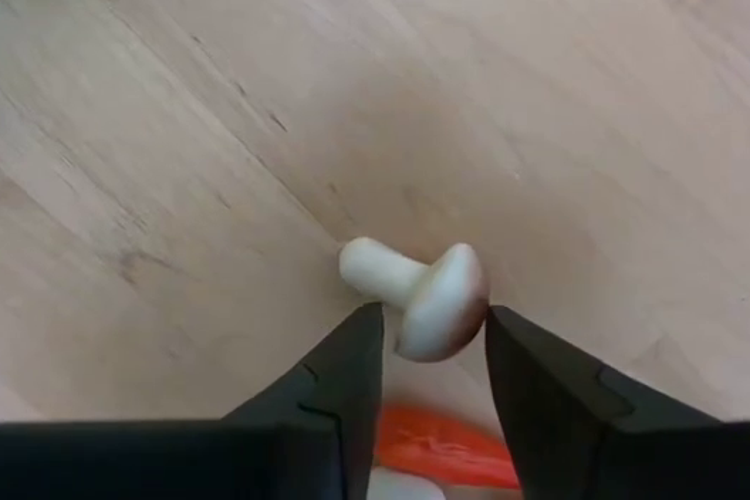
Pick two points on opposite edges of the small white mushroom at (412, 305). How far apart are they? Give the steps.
Actual size: about 2.4 cm
Edge pixels: (409, 358), (415, 261)
Size in the image = sqrt((415 - 409)^2 + (358 - 261)^2) = 97 px
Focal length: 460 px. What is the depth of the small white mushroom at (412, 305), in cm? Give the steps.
Depth = focal length * actual size / size in the image = 460 * 2.4 / 97 = 11.4 cm
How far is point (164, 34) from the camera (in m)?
0.10
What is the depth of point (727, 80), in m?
0.11
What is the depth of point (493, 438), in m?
0.13
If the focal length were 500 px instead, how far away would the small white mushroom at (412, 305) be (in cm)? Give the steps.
Depth = focal length * actual size / size in the image = 500 * 2.4 / 97 = 12.4 cm
